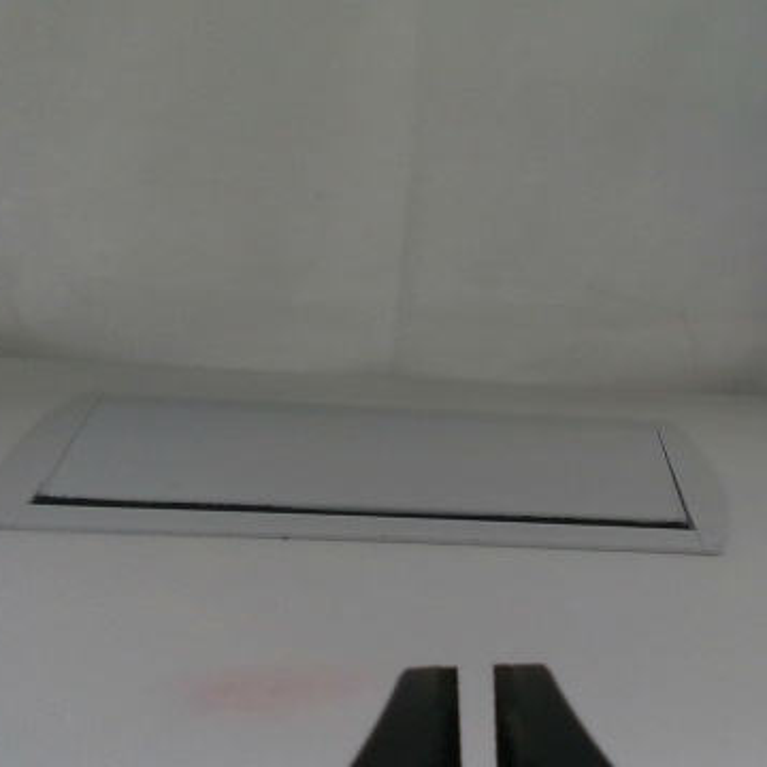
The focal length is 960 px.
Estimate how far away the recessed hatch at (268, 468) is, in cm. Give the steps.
True size: about 34.3 cm
Edge pixels: (6, 460), (715, 484)
Apparent size = sqrt((715 - 6)^2 + (484 - 460)^2) = 709 px
Distance from the camera = focal length * true size / apparent size = 960 * 34.3 / 709 = 46.4 cm
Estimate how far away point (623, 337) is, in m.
0.57
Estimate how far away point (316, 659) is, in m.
0.36
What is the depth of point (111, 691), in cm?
33.8
